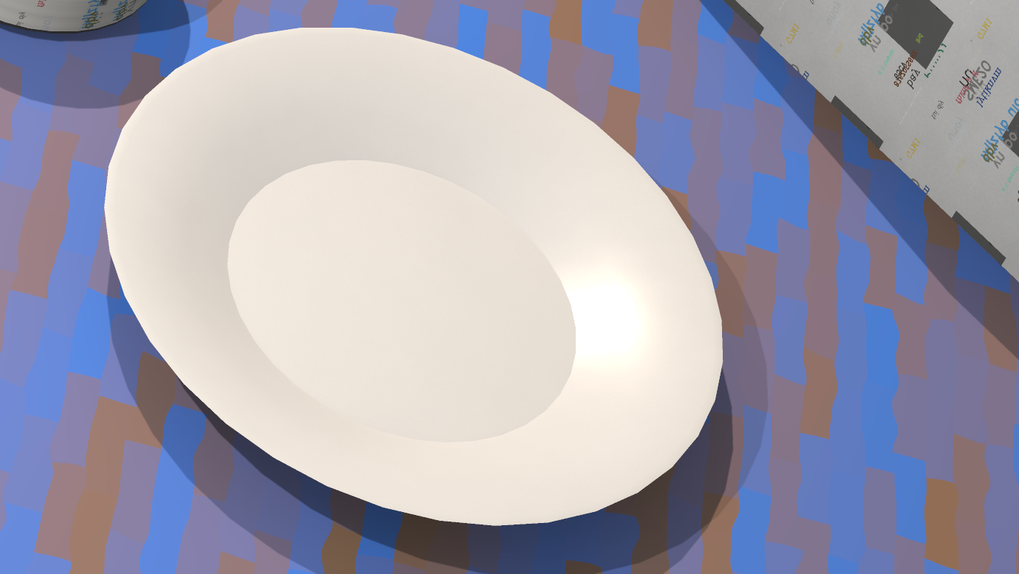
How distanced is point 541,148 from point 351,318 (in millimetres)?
99

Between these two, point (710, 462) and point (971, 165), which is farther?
point (971, 165)

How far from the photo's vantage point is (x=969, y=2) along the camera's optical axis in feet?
4.396

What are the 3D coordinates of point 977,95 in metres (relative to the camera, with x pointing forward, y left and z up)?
(1.352, -0.149, 0.061)

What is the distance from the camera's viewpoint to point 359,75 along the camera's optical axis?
1307 millimetres

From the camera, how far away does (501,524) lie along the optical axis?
119.8cm

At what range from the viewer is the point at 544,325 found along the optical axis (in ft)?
4.193

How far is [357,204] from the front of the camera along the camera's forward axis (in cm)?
128.5

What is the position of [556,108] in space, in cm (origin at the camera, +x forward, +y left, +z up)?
(132.2, -1.5, 5.5)

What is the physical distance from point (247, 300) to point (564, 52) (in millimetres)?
176

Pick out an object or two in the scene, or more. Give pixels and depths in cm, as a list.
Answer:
- plate [413, 276]: 127.3 cm

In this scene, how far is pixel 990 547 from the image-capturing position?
1.287m

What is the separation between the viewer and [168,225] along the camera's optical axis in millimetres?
1240

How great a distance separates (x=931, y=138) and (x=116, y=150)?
283 mm

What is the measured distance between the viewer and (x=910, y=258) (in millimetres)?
1360

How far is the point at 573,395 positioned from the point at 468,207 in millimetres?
76

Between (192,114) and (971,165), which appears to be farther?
(971,165)
